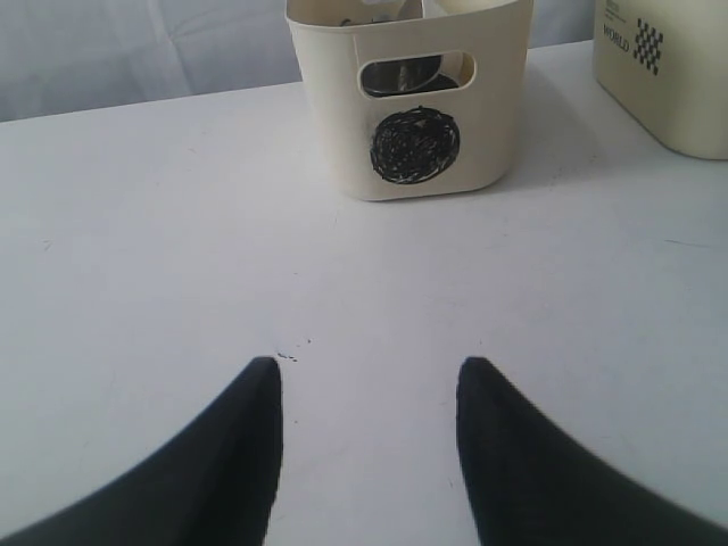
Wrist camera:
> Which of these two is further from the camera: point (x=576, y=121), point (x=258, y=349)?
point (x=576, y=121)
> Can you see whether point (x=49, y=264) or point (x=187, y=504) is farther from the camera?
point (x=49, y=264)
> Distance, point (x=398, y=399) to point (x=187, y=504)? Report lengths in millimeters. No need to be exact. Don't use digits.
two hundred thirty-two millimetres
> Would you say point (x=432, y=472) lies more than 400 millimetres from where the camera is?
no
